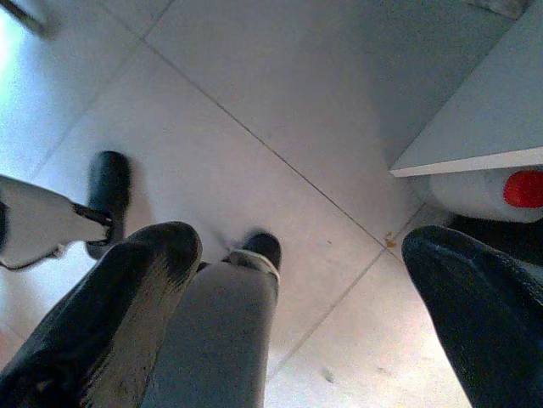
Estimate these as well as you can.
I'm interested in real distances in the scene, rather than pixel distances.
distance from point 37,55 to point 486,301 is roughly 0.717 meters
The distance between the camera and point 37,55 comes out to 0.570 meters.
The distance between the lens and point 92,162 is 0.595 meters.
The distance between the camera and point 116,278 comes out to 0.065 meters.
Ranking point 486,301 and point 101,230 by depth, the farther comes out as point 101,230.
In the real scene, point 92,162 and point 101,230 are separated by 0.162 meters, point to point.
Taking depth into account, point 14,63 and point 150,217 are 0.341 meters apart.
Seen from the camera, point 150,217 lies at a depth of 0.608 meters.
